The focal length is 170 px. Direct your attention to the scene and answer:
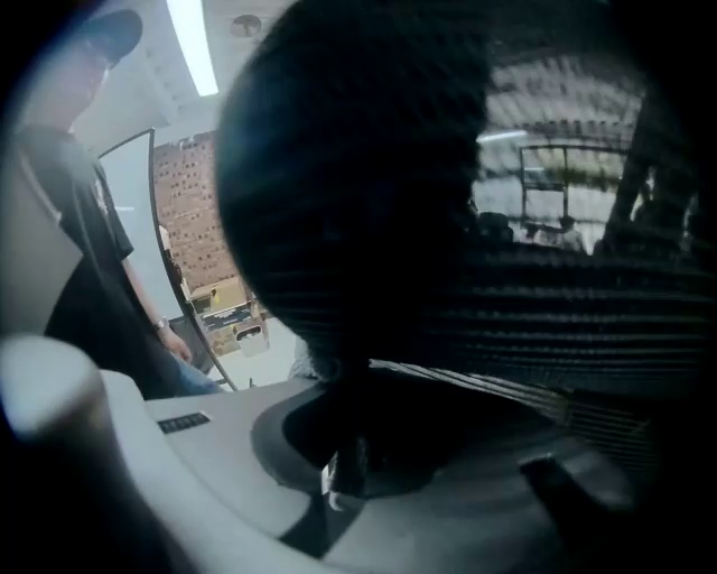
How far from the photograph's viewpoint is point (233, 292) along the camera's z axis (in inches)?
56.61

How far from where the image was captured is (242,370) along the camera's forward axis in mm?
1267

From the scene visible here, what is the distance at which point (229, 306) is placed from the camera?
1.431 metres

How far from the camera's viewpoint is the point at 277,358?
1425 mm

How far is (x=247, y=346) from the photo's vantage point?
138.6 centimetres

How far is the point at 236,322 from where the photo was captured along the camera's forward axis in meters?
1.453

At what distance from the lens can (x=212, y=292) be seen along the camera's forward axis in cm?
132.4

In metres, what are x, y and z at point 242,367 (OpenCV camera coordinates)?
(-1.086, 0.753, 1.305)

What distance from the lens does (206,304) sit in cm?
130.9

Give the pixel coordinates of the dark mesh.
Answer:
(370, 169)

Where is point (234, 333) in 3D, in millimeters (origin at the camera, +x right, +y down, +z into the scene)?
(-1262, 479, 1456)
